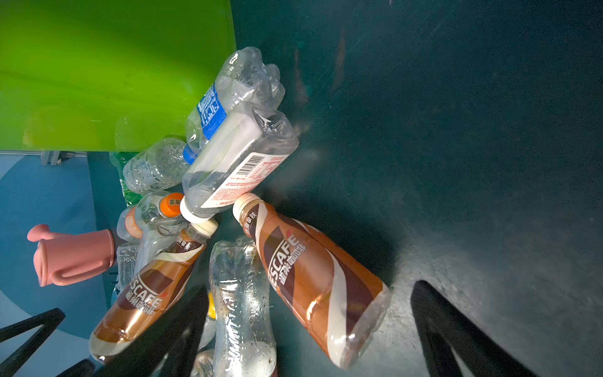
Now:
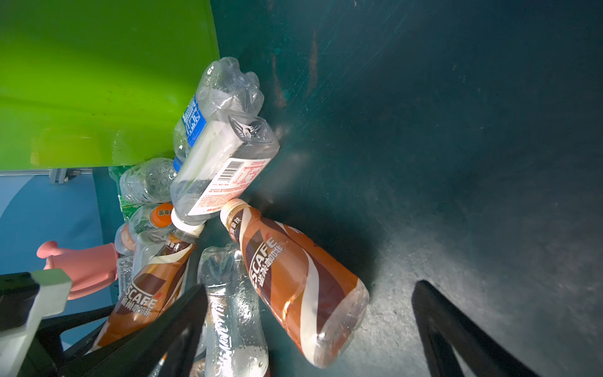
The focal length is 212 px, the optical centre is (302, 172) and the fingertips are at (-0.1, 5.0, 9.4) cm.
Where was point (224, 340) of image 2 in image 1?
[235, 336]
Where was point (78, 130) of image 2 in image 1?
[79, 112]
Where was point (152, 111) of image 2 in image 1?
[166, 97]
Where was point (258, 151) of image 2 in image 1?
[278, 147]
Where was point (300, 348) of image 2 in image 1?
[325, 349]
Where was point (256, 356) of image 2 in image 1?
[266, 352]
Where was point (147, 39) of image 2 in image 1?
[165, 21]
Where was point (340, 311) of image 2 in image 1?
[368, 313]
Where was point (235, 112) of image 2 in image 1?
[257, 105]
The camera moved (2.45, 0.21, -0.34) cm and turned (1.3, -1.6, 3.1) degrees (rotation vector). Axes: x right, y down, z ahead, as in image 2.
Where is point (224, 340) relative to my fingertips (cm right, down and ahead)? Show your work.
Same point in image 1: (235, 336)
Lens distortion: small
Without the rotation = (235, 336) rotated by (-1.3, 1.6, -3.1) degrees = (249, 346)
Shift in x = 249 − 224 = 25 px
Pixels from centre = 249 − 302 = -53 px
Depth = (focal length × move right − pixels from centre × move ahead) / shift = (212 × 2.45 − (-53) × (-0.34)) / 25 = (519.4 − 18.02) / 25 = 501.38 / 25 = 20.1 cm
Right of the camera ≈ -7.5 cm
Down from the camera ≈ 15.0 cm
Offset = (right, down, depth) − fingertips = (-7.5, 15.0, 20.1) − (-0.1, 5.0, 9.4) = (-7.4, 10.0, 10.7) cm
Between the fingers? no
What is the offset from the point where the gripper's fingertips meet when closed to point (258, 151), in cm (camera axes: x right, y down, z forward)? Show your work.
Same point in image 1: (278, 147)
Lens distortion: small
Without the rotation = (278, 147) rotated by (-1.3, 1.6, -3.1) degrees = (283, 153)
Shift in x = 283 − 258 = 25 px
Pixels from centre = 283 − 302 = -19 px
Depth = (focal length × move right − pixels from centre × move ahead) / shift = (212 × 2.45 − (-19) × (-0.34)) / 25 = (519.4 − 6.46) / 25 = 512.94 / 25 = 20.5 cm
Right of the camera = (x − centre x) × depth / focal length = (258 − 302) × 20.5 / 212 = -4.3 cm
Down from the camera = (y − centre y) × depth / focal length = (151 − 172) × 20.5 / 212 = -2.0 cm
Offset = (right, down, depth) − fingertips = (-4.3, -2.0, 20.5) − (-0.1, 5.0, 9.4) = (-4.2, -7.0, 11.1) cm
Between the fingers? no
